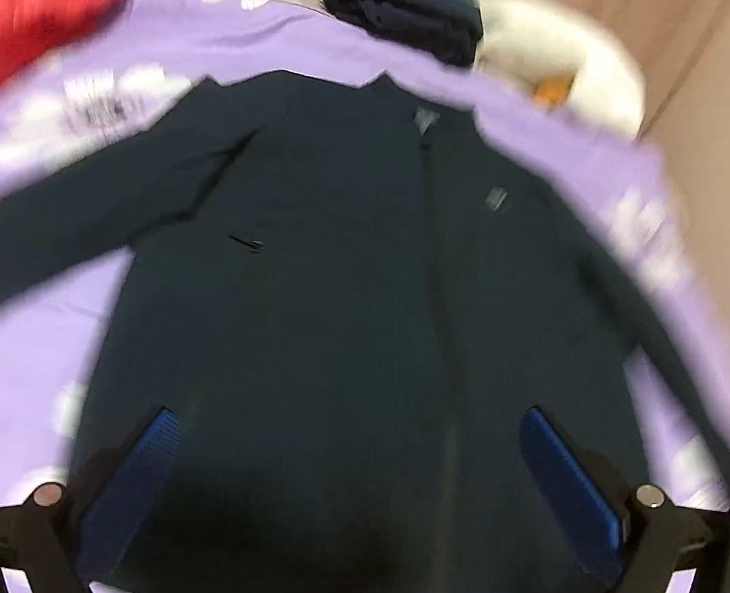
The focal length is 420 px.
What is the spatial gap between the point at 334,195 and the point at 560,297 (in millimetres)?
287

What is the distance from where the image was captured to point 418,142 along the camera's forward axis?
22.44 inches

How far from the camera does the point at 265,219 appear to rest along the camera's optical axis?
1.223ft

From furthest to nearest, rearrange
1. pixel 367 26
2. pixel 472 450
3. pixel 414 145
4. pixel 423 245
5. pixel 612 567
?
pixel 367 26, pixel 414 145, pixel 423 245, pixel 472 450, pixel 612 567

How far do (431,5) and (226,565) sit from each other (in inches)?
32.07

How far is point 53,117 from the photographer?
14.22 inches

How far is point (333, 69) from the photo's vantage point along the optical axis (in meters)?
0.621

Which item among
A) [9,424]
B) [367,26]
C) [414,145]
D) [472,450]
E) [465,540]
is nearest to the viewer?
[9,424]

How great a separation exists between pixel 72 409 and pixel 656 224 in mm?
1048

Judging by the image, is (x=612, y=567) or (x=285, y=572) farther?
(x=285, y=572)

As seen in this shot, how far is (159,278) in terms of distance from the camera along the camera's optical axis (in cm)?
29.3

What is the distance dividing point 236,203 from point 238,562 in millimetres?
304

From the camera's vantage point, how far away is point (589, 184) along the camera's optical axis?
74.8cm

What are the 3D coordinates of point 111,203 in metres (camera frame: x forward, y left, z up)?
(0.296, 0.212, 0.078)

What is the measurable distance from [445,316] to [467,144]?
1.154 feet

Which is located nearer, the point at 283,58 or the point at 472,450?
the point at 472,450

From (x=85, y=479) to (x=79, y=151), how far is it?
1.388ft

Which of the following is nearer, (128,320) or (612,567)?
(612,567)

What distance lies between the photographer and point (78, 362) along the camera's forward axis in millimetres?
236

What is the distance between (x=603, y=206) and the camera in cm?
73.8

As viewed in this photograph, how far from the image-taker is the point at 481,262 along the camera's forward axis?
1.470 feet

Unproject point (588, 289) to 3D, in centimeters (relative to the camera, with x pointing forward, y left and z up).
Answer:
(48.4, -29.0, 0.8)

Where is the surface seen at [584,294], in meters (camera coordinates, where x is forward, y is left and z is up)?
(0.476, -0.279, 0.002)
